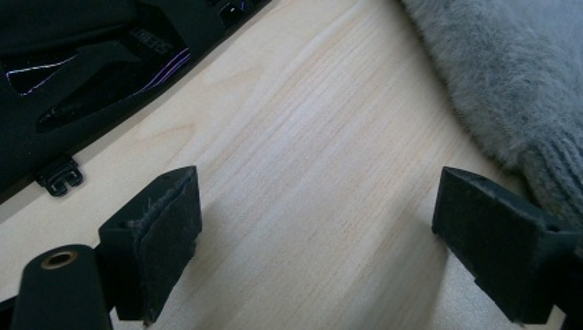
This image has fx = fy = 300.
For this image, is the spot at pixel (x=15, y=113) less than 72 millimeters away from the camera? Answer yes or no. No
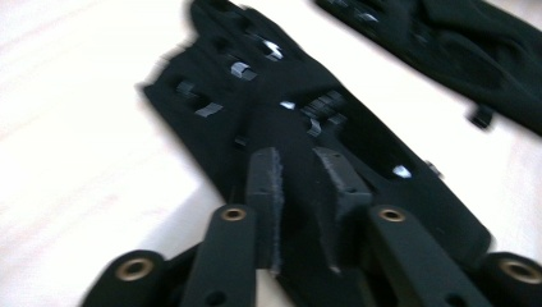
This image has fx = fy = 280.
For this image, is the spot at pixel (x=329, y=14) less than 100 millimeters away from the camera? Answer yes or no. No
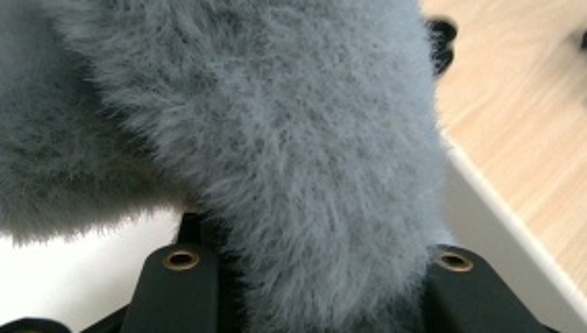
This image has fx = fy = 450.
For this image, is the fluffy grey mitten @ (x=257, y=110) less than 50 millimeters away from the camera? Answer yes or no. No
